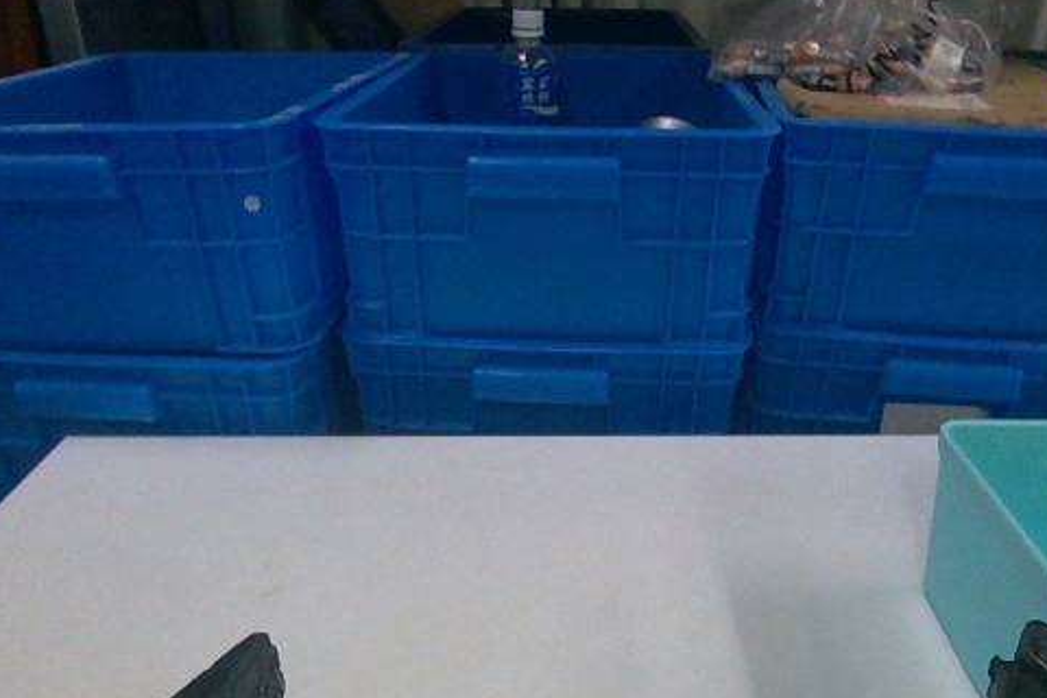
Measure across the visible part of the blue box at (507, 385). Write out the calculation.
True size ~ 29.2 cm
Edges: (359, 380), (734, 393)
Size in pixels = sqrt((734 - 359)**2 + (393 - 380)**2) = 375 px
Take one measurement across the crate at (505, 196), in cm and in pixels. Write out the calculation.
True size ~ 29.0 cm
Edges: (339, 196), (757, 196)
Size in pixels = 757 - 339 = 418 px
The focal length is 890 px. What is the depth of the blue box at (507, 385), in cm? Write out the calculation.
Distance = focal length * true size / size in pixels = 890 * 29.2 / 375 = 69.3 cm
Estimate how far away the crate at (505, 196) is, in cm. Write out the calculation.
Distance = focal length * true size / size in pixels = 890 * 29.0 / 418 = 61.7 cm
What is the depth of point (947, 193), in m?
0.621
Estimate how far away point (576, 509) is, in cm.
56.5
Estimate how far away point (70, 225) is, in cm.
58.0
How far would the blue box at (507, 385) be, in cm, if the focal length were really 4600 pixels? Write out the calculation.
Distance = focal length * true size / size in pixels = 4600 * 29.2 / 375 = 358.2 cm
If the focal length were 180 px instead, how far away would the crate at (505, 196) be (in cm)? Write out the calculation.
Distance = focal length * true size / size in pixels = 180 * 29.0 / 418 = 12.5 cm
